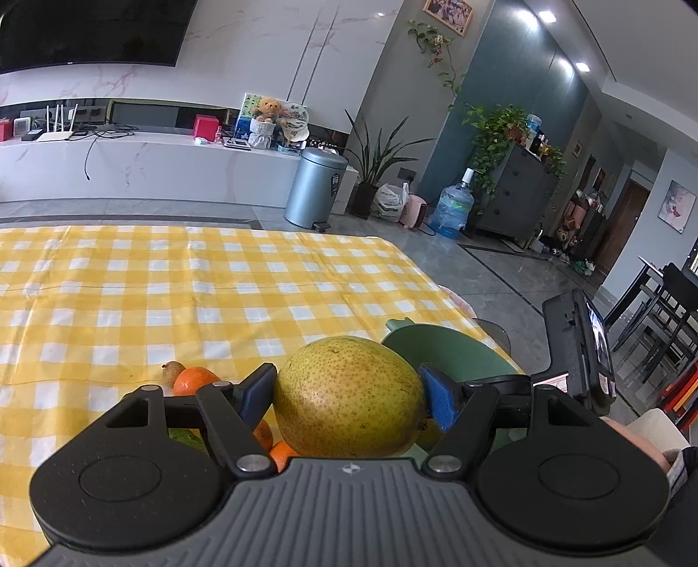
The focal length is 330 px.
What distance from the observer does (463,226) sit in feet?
8.198

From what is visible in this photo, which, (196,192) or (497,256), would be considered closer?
(196,192)

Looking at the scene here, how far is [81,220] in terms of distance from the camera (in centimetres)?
103.7

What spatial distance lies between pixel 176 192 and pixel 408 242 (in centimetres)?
143.7

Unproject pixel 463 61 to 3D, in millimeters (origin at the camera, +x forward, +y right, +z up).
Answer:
(1939, 868, 1766)

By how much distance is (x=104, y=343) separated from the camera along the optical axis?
264 mm

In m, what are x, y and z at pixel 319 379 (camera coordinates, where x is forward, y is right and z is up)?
(0.114, -0.011, -0.032)

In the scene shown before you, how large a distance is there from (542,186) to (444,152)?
1.317 m

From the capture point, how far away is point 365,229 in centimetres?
199.7

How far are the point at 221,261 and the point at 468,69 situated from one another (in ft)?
8.263

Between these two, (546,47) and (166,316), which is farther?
(546,47)

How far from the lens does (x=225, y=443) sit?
0.065 m

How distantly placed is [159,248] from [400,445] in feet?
1.500

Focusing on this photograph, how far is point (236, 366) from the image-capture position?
316mm

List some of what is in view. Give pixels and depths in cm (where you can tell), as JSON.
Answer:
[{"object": "yellow checked tablecloth", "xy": [175, 284], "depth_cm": 38.1}, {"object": "green strainer bowl", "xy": [458, 356], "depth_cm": 36.7}, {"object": "orange", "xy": [194, 380]}, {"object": "large speckled yellow-green pear", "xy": [349, 397], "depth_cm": 10.8}, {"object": "small brown fruit", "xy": [172, 371], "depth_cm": 25.7}]

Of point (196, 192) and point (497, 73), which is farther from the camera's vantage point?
point (497, 73)

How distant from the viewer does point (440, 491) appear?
51mm

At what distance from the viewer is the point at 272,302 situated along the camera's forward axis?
42.5cm
